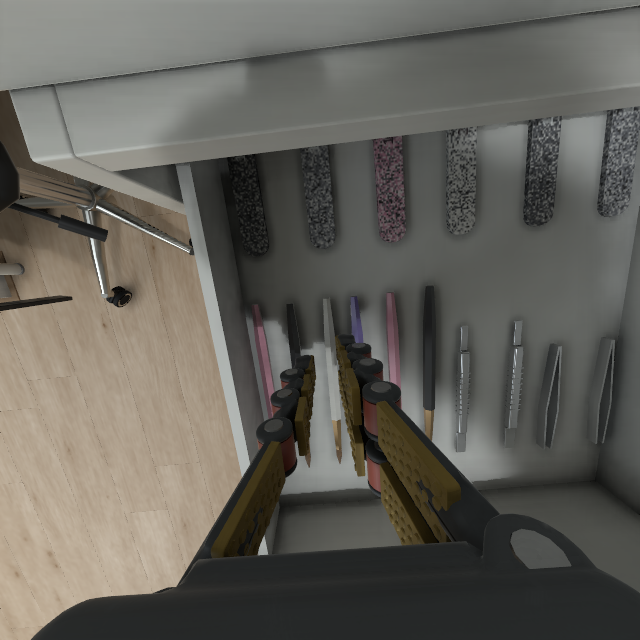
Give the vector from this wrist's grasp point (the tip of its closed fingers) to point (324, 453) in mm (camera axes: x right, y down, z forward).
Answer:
(0, 92, 79)

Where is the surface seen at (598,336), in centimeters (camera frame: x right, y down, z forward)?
(24.0, 1.4, 21.7)

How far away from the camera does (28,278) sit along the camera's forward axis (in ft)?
2.868

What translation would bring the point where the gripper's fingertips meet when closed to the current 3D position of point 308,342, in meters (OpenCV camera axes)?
(-0.014, -0.018, 0.054)

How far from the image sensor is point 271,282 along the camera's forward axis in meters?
0.207

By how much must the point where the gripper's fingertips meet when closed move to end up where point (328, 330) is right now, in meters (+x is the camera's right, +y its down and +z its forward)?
(0.003, -0.029, 0.042)

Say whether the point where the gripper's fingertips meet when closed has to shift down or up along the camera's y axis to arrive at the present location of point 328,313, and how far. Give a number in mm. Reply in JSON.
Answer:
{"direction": "up", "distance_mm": 43}

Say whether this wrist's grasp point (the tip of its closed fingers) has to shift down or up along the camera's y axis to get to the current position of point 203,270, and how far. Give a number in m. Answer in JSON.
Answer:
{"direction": "up", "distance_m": 0.068}

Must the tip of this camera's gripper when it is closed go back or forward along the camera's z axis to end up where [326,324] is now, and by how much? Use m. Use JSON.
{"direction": "forward", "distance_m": 0.042}

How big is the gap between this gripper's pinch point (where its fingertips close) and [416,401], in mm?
113

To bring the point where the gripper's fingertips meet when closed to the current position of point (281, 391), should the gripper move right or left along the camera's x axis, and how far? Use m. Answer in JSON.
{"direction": "left", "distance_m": 0.024}

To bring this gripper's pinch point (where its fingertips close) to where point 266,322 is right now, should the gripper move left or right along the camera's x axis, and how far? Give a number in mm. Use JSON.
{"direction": "left", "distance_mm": 50}

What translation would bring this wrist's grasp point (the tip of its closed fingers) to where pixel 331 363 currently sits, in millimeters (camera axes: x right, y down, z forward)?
(5, 0, 48)

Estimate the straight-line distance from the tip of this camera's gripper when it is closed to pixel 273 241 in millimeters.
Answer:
113

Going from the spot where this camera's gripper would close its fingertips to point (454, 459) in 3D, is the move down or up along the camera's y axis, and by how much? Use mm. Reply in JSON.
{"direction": "down", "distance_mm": 98}

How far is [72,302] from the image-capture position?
0.893m

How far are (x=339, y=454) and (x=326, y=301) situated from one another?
14.5 centimetres

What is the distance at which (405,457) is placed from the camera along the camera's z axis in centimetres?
7.1
